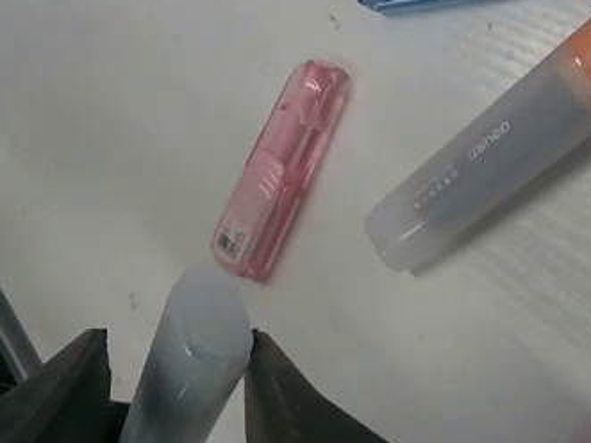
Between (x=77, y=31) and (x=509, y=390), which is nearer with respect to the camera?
(x=509, y=390)

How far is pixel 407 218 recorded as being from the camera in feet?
0.711

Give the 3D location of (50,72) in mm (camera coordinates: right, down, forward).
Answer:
(-145, -89, 407)

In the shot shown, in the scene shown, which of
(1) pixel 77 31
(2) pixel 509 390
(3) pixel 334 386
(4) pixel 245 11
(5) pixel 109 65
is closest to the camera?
(2) pixel 509 390

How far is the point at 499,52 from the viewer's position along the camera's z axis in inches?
8.45

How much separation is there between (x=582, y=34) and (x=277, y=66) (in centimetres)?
12.1

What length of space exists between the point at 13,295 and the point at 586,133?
34.8 centimetres

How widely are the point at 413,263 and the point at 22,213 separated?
286 millimetres

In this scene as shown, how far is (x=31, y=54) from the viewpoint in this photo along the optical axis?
1.396 feet

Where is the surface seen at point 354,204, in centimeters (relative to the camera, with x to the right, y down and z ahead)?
(1.9, -0.6, 24.5)

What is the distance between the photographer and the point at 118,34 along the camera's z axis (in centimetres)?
35.6

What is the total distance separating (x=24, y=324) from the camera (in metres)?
0.407

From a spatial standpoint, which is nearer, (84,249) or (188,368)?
(188,368)

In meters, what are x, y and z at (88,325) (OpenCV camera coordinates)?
(-0.109, 0.055, 0.357)

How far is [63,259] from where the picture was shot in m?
0.379

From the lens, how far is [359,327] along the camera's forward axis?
9.42 inches

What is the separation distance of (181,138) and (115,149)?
5.5cm

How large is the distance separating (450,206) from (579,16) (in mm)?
59

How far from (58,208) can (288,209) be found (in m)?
0.184

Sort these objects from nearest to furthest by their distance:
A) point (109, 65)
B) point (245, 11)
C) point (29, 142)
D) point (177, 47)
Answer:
point (245, 11) < point (177, 47) < point (109, 65) < point (29, 142)

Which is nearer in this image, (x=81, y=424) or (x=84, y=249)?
(x=81, y=424)

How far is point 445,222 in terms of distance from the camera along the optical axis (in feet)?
0.687

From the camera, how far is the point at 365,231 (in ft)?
0.791
